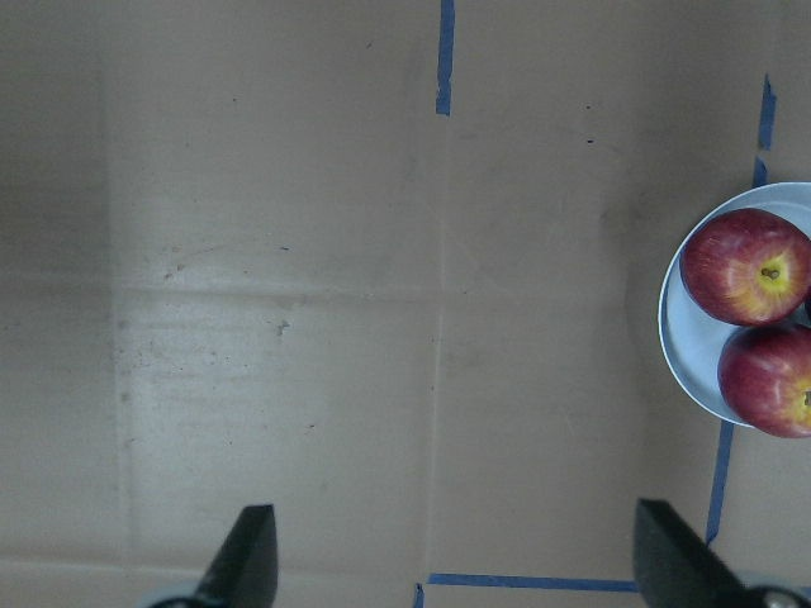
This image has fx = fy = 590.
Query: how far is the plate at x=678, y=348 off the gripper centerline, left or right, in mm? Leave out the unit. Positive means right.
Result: 194
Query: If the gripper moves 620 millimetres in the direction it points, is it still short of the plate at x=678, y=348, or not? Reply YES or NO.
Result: NO
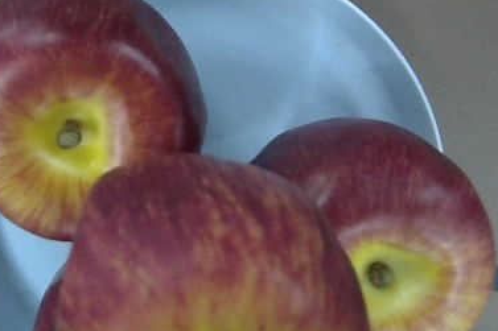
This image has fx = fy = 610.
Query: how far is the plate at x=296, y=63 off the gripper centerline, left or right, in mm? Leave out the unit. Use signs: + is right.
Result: 40
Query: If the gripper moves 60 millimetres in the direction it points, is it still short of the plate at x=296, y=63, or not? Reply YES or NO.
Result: YES
